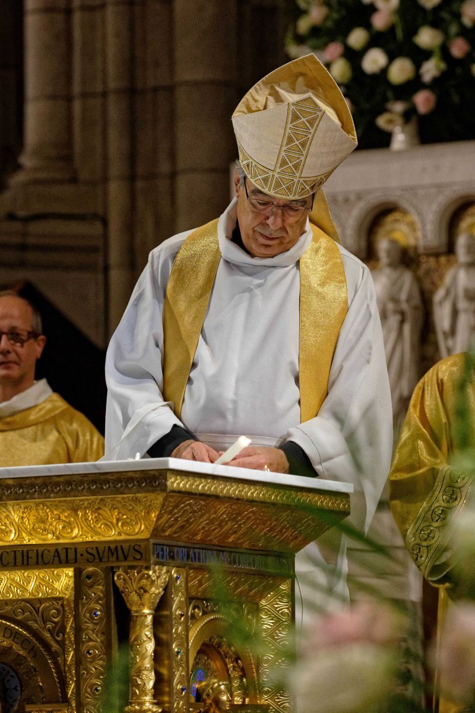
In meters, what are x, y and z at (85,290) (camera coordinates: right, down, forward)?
(-0.86, -0.38, 13.99)

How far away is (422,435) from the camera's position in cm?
704

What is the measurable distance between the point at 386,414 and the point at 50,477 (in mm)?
1734

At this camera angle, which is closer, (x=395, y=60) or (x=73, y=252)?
(x=395, y=60)

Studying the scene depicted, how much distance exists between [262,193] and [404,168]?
16.3ft

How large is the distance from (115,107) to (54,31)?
2.09 ft

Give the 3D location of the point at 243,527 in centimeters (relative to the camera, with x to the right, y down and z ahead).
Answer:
(1, 35, 502)

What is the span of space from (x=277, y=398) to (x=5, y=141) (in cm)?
911

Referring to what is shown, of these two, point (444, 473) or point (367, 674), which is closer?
point (367, 674)

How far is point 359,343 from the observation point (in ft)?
20.8

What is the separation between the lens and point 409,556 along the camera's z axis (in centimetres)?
658

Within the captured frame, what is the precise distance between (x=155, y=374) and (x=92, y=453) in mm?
2885

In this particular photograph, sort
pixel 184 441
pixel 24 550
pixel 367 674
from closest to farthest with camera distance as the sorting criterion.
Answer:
pixel 367 674
pixel 24 550
pixel 184 441

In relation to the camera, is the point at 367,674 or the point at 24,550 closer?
the point at 367,674

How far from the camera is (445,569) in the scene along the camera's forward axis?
20.9 feet

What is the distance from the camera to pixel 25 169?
14313mm

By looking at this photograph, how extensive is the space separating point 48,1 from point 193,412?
336 inches

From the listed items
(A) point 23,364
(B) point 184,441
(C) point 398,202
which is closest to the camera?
(B) point 184,441

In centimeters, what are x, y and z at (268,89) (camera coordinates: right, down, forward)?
(8, -70, 648)

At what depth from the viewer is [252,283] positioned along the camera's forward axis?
6.52 meters

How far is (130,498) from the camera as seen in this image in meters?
4.56

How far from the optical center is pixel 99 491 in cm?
459

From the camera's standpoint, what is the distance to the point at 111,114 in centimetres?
1422
